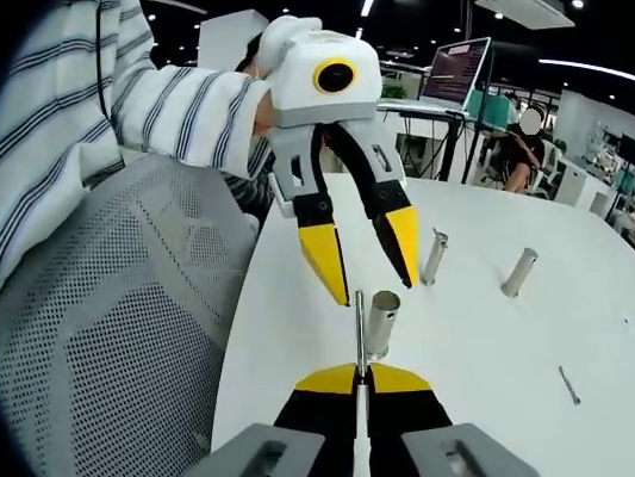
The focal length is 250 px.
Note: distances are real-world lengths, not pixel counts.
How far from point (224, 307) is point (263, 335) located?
0.076 metres

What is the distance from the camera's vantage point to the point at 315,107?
0.503 ft

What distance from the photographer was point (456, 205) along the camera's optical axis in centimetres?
44.5

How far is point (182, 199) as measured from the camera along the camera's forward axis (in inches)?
9.63

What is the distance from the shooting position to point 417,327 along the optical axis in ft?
0.704

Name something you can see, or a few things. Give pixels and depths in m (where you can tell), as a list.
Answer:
- short upright metal pin [380, 320]: 0.163 m
- loose cotter pin [568, 385]

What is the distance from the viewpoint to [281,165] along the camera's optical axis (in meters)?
0.160

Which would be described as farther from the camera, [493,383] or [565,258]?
[565,258]

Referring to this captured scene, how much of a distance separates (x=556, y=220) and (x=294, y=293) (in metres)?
0.680

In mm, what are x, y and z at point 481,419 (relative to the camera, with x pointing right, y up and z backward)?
(124, -141, -128)

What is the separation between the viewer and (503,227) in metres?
0.383

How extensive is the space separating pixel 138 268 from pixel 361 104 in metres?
0.220

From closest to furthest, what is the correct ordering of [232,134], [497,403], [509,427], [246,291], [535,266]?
[509,427] < [497,403] < [232,134] < [246,291] < [535,266]

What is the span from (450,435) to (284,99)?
0.182m

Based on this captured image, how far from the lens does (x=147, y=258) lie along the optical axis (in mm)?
190

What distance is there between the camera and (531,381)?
0.469 ft

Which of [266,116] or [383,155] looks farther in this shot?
[266,116]

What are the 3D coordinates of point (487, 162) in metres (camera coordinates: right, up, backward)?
(1.545, 0.739, -1.884)
